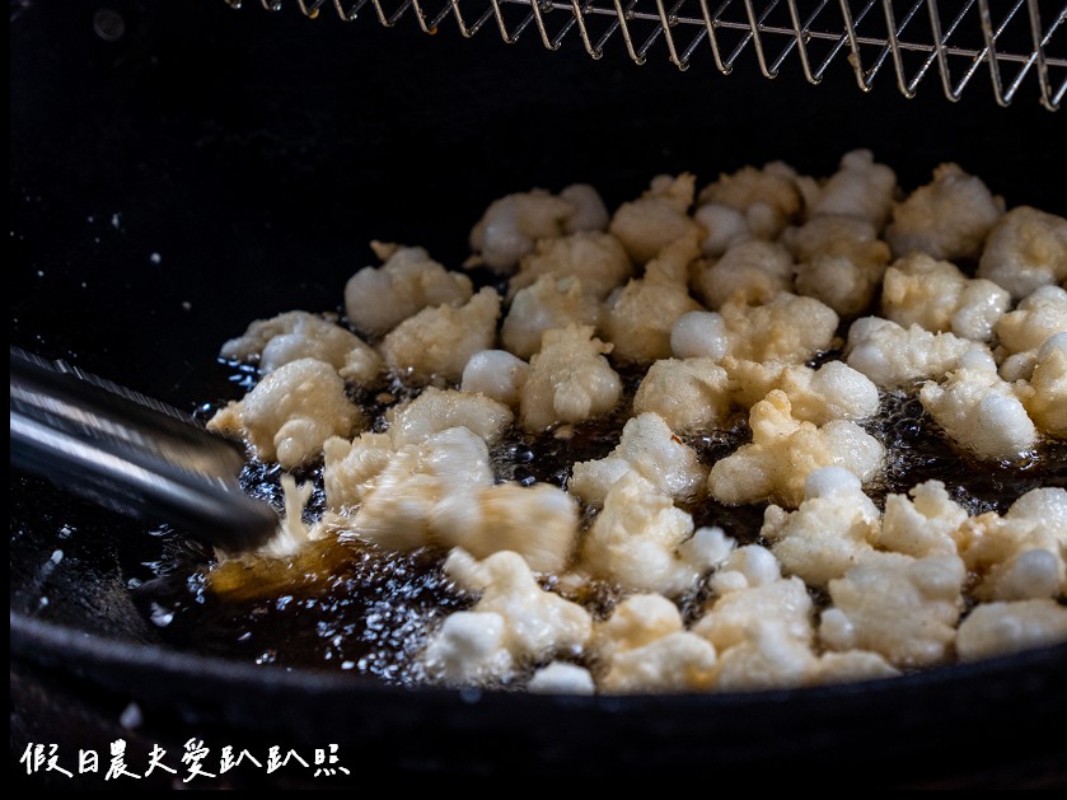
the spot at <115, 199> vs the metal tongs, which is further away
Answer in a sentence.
Of the spot at <115, 199> and the metal tongs, the one sitting further away is the spot at <115, 199>.
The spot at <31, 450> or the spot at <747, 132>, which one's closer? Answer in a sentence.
When the spot at <747, 132> and the spot at <31, 450> are compared by distance to the camera, the closer is the spot at <31, 450>.
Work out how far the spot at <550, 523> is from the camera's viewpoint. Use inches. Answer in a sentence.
The distance between the camera and the spot at <550, 523> comes out to 23.3 in.
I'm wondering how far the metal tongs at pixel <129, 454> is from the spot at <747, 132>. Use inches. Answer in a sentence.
Measured point to point, the spot at <747, 132> and the metal tongs at pixel <129, 454> are 13.8 in apart.
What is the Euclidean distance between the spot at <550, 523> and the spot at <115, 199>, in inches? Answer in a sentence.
The spot at <550, 523> and the spot at <115, 199> are 11.0 in apart.
